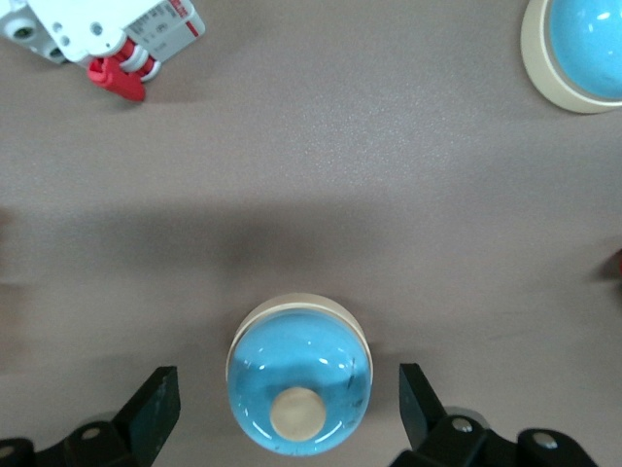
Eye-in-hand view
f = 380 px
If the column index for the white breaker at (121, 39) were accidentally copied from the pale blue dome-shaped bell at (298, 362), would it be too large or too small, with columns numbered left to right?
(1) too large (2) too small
1
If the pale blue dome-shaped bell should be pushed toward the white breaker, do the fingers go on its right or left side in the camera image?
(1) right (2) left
1
